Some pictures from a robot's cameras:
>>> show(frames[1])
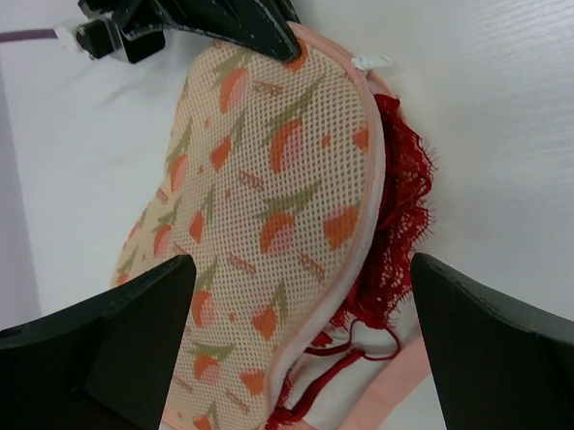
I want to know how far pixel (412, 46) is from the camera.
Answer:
Pixel (412, 46) has a depth from the camera of 20.4 centimetres.
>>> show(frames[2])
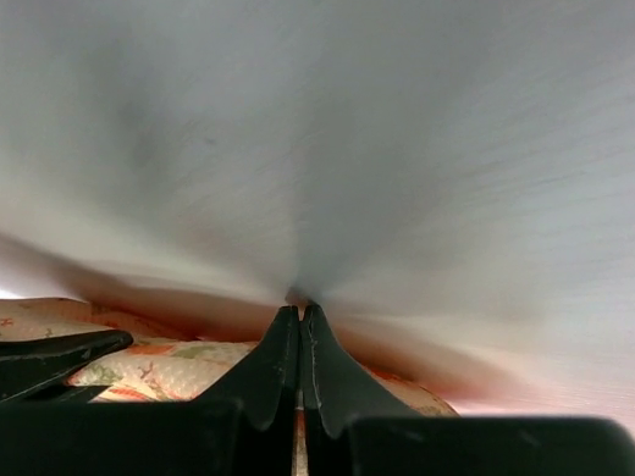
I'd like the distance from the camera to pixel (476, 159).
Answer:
Pixel (476, 159) is at a depth of 6.0 centimetres.
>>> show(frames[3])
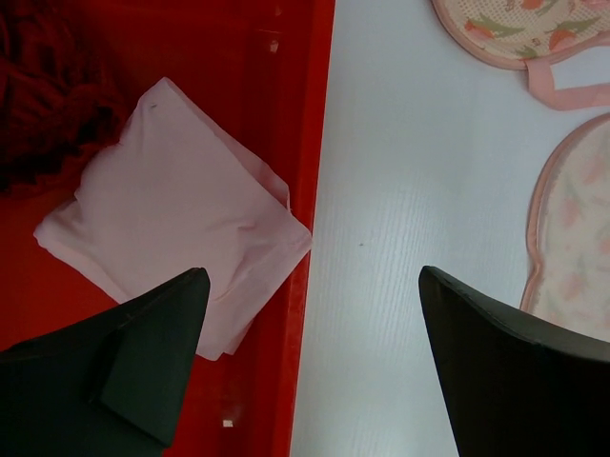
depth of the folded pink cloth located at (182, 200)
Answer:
From the viewpoint of this photo, the folded pink cloth located at (182, 200) is 23.2 centimetres away.
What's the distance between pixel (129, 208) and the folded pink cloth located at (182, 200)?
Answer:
The segment joining pixel (129, 208) and the folded pink cloth located at (182, 200) has a length of 3.4 centimetres.
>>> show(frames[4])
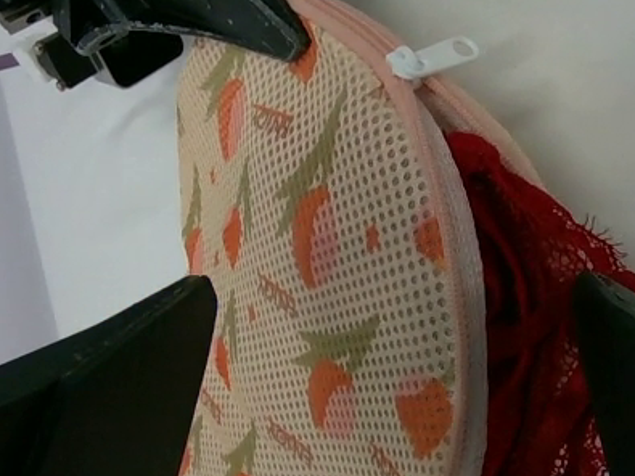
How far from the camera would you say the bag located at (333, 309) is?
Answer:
The estimated depth of the bag located at (333, 309) from the camera is 17.0 centimetres.
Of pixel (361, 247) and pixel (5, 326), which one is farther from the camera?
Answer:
In terms of distance to the camera, between pixel (5, 326) and pixel (361, 247) the larger belongs to pixel (5, 326).
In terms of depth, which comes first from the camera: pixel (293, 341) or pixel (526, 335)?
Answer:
In the comparison between pixel (293, 341) and pixel (526, 335), the closer to the camera is pixel (526, 335).
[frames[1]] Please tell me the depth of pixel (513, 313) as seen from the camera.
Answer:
The distance between the camera and pixel (513, 313) comes out to 8.6 centimetres.
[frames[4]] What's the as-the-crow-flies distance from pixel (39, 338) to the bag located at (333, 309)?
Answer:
The Euclidean distance from pixel (39, 338) to the bag located at (333, 309) measures 53.8 centimetres.
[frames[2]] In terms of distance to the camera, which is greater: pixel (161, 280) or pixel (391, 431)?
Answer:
Of pixel (161, 280) and pixel (391, 431), the camera is farther from pixel (161, 280).
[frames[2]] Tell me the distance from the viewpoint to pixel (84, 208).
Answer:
The distance from the camera to pixel (84, 208) is 11.7 centimetres.
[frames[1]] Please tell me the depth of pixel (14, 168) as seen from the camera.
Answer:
The camera is separated from pixel (14, 168) by 54.9 centimetres.
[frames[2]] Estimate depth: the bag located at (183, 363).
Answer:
The camera sees the bag located at (183, 363) at a depth of 16.2 centimetres.
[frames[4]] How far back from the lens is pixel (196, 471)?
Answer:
Pixel (196, 471) is at a depth of 26.8 centimetres.
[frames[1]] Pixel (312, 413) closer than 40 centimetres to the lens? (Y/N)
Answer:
Y
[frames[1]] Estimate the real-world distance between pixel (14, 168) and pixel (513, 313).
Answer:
Measured in 3D, the distance from pixel (14, 168) to pixel (513, 313) is 64.8 centimetres.
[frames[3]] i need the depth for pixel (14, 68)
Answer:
From where the picture was taken, pixel (14, 68) is about 21.7 centimetres away.
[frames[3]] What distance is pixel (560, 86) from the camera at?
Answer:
The distance between the camera and pixel (560, 86) comes out to 34.6 centimetres.
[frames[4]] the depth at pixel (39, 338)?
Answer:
Pixel (39, 338) lies at roughly 63.0 centimetres from the camera.
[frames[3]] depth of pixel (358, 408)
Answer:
The distance between the lens and pixel (358, 408) is 36.6 centimetres.
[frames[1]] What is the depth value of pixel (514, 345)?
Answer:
The z-distance from the camera to pixel (514, 345) is 7.5 centimetres.
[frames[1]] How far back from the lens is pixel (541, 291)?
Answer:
The camera sees pixel (541, 291) at a depth of 17.9 centimetres.
